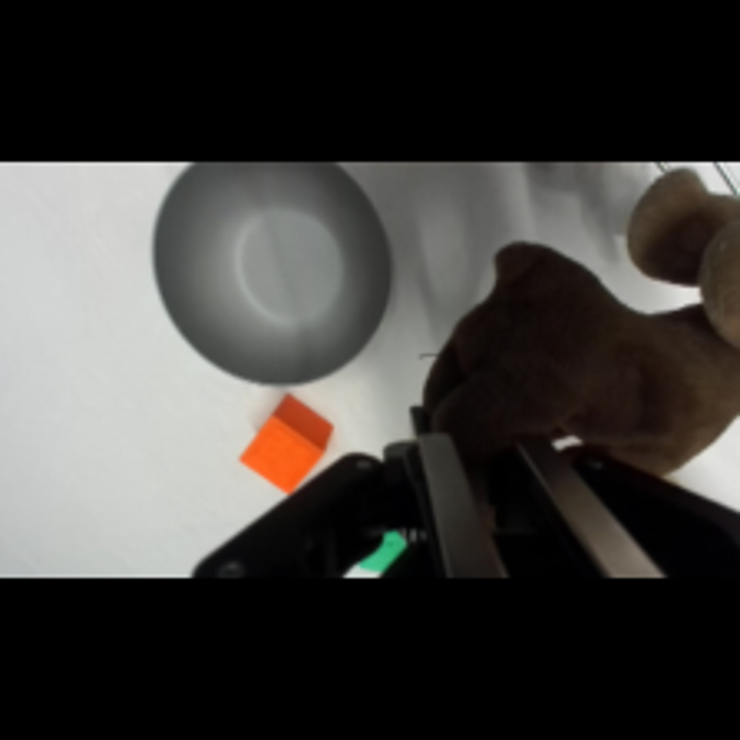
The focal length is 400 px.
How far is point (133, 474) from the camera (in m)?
0.42
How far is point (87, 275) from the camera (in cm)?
36.1
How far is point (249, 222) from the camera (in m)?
0.34
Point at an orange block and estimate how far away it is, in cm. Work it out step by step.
Position in the image: (295, 437)
Opposite edges: (268, 476), (312, 414)
Size in the image = √((312 - 268)² + (476 - 414)²) = 76 px
Real size ≈ 6.6 cm
Distance = focal length × real size / size in the image = 400 × 6.6 / 76 = 34.7 cm
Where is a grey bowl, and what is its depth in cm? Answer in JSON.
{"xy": [275, 272], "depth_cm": 34.7}
